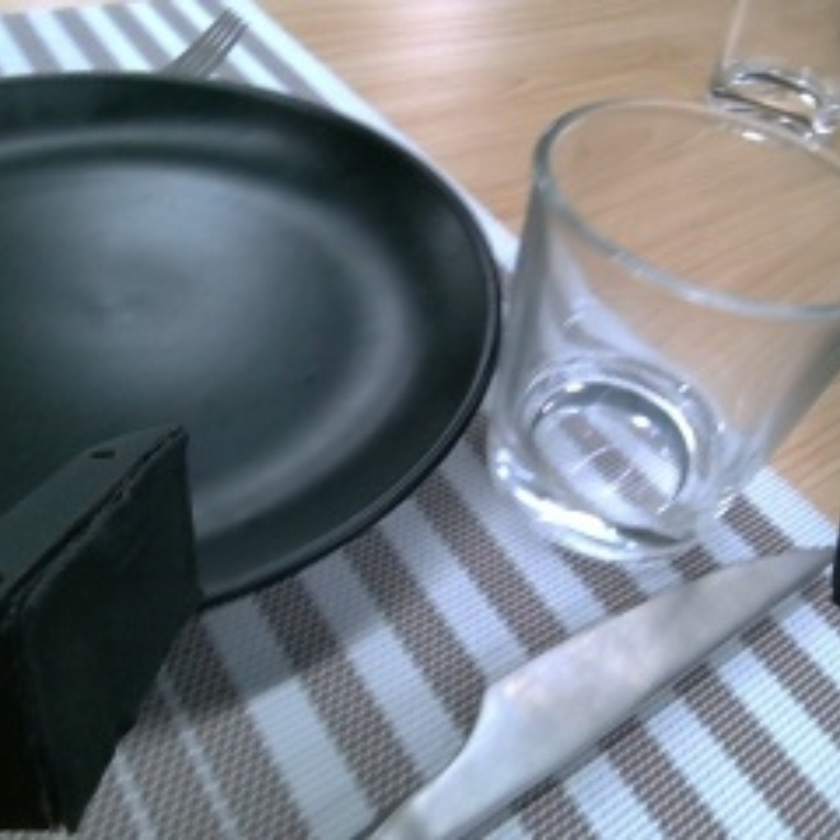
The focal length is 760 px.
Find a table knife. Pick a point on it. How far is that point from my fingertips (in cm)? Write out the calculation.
Where the fingertips would meet: at (510, 469), depth ~ 11.4 cm
Table knife: at (582, 684), depth ~ 15.7 cm
Forward = object depth - fingertip depth = 15.7 - 11.4 = 4.3 cm
Right of the fingertips ~ 1.9 cm
Down from the fingertips ~ 4.7 cm
Total distance = sqrt(forward**2 + right**2 + down**2) = sqrt(4.3**2 + 1.9**2 + 4.7**2) = 6.6 cm
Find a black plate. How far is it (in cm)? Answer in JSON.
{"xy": [61, 316], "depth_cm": 20.9}
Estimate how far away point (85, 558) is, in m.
0.07
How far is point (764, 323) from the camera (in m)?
0.13
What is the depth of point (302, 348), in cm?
21.0
